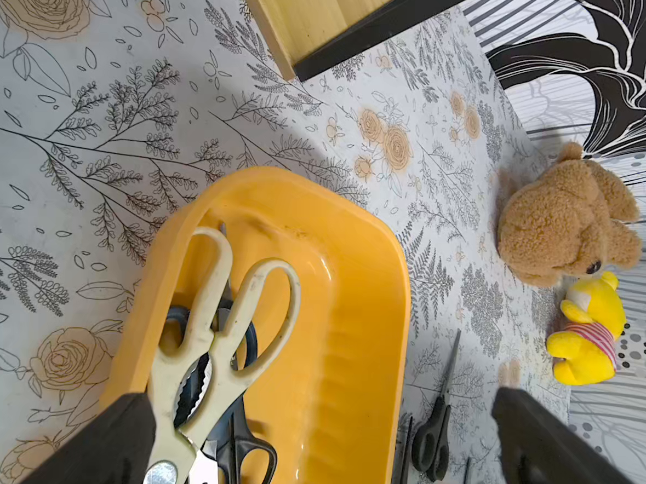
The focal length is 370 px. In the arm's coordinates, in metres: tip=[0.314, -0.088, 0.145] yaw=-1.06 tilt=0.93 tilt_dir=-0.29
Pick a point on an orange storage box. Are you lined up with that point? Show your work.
Orange storage box: at (322, 403)
Spot straight below the gripper: (136, 326)
Gap right in the picture ≈ 0.122 m
Gap up in the picture ≈ -0.063 m
Picture right, in the arm's axes = (cos(yaw), sin(yaw)) = (cos(-1.06), sin(-1.06)) = (0.489, -0.872)
Picture up, in the arm's axes = (-sin(yaw), cos(yaw)) = (0.872, 0.489)
Move = gap right × picture right + gap up × picture up = 0.122 × (0.489, -0.872) + (-0.063) × (0.872, 0.489) = (0.005, -0.137) m
Goal = tip + move = (0.314, -0.088) + (0.005, -0.137) = (0.319, -0.225) m
Length of the move = √(0.005² + (-0.137)²) = 0.137 m
Lined up (within 0.02 m)? 0.137 ≥ 0.02, so no
